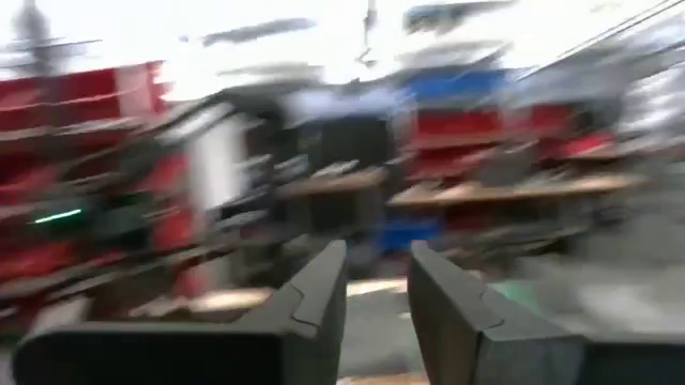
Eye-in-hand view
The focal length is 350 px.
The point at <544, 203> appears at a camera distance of 3004 mm.
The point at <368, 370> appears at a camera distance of 427 mm.
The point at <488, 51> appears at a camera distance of 2916 mm.
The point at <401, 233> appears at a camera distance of 3015 mm.
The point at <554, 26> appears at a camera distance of 2854 mm.
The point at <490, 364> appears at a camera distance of 57 mm.
